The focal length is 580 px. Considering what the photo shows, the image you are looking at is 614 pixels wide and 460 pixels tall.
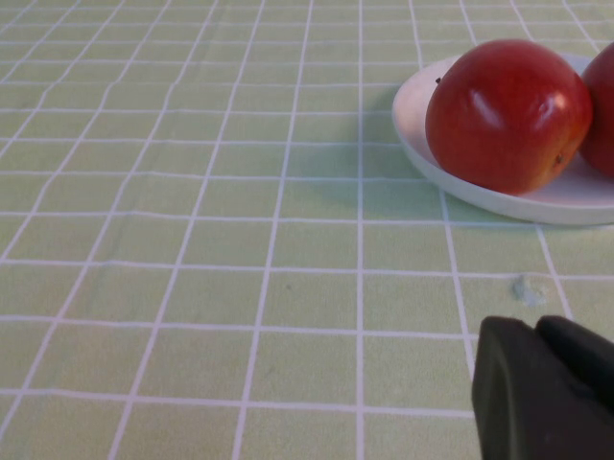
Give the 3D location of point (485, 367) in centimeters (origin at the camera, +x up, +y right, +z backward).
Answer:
(-2.4, 3.3, -10.6)

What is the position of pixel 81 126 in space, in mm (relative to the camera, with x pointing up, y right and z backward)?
(80, -159, -416)

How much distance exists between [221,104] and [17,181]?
149 mm

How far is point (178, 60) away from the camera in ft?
1.611

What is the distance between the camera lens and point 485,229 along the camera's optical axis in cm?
31.6

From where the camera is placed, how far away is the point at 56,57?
508mm

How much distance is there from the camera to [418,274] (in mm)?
294

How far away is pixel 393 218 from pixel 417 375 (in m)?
0.104

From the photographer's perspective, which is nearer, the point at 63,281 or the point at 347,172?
the point at 63,281

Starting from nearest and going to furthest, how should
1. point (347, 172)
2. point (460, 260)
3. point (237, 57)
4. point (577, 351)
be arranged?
point (577, 351), point (460, 260), point (347, 172), point (237, 57)

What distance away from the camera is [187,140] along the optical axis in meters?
0.398

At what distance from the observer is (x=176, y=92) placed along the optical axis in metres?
0.449

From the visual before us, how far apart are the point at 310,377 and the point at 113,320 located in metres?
0.101

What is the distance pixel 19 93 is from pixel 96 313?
10.34 inches

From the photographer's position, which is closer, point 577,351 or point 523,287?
point 577,351

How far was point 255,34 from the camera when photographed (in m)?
0.523

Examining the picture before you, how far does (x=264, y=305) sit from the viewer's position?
0.928ft
